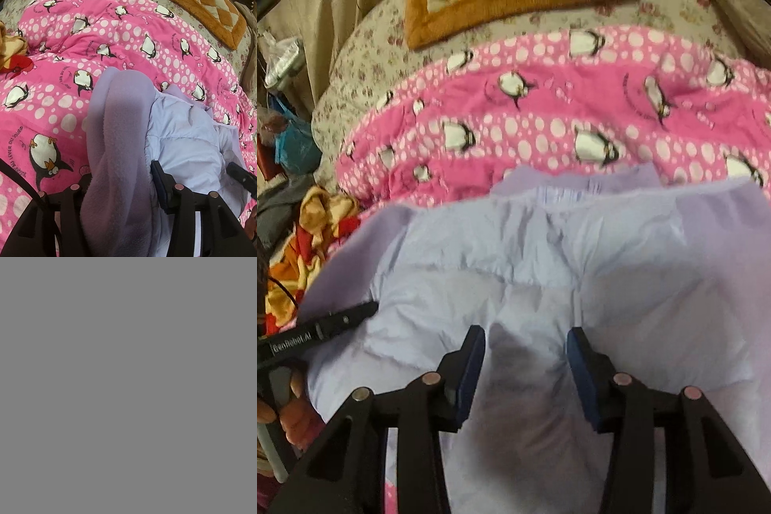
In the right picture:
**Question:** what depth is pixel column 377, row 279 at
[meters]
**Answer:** 0.199 meters

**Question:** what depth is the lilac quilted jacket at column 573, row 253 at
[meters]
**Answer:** 0.152 meters

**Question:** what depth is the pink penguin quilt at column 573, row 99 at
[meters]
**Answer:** 0.230 meters

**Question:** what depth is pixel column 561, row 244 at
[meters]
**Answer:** 0.159 meters

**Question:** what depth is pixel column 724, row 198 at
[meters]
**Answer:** 0.128 meters

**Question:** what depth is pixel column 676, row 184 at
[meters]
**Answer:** 0.206 meters

